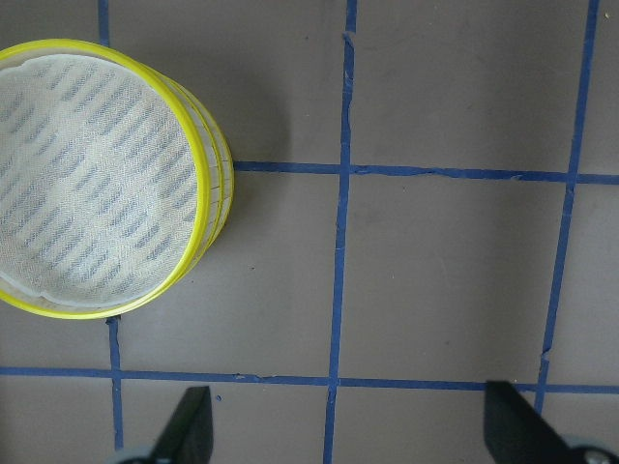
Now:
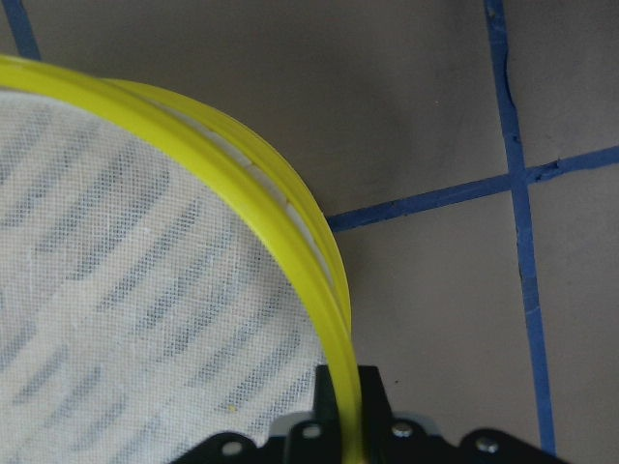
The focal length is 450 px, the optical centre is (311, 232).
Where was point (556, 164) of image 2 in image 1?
[367, 167]
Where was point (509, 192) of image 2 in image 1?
[338, 175]
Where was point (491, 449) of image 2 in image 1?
on the gripper
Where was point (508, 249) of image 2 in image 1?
[332, 208]
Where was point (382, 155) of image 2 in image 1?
[272, 135]
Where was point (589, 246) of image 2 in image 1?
[379, 219]
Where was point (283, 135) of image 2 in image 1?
[222, 110]
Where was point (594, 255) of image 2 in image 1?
[381, 225]
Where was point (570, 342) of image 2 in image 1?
[358, 274]
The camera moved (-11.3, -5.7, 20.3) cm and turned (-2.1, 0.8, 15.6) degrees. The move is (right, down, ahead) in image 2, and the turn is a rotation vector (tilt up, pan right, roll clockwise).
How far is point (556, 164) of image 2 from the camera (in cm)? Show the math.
Same point in image 1: (367, 167)
Lens distortion: small
Without the rotation = (367, 167) rotated by (2.1, -0.8, -15.6) degrees = (339, 138)
Parallax in x = 339 - 556 = -217 px
Pixels from centre = 339 - 311 = 28 px
Depth = (focal length · move right - pixels from centre · move ahead) / parallax = (450 · (-11.3) - 28 · 20.3) / (-217) = (-5085 - 568.4) / (-217) = -5653.4 / (-217) = 26.1 cm
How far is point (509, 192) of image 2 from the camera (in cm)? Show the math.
Same point in image 1: (338, 175)
Lens distortion: small
Without the rotation = (338, 175) rotated by (2.1, -0.8, -15.6) degrees = (313, 154)
Parallax in x = 313 - 509 = -196 px
Pixels from centre = 313 - 311 = 2 px
Depth = (focal length · move right - pixels from centre · move ahead) / parallax = (450 · (-11.3) - 2 · 20.3) / (-196) = (-5085 - 40.6) / (-196) = -5125.6 / (-196) = 26.2 cm
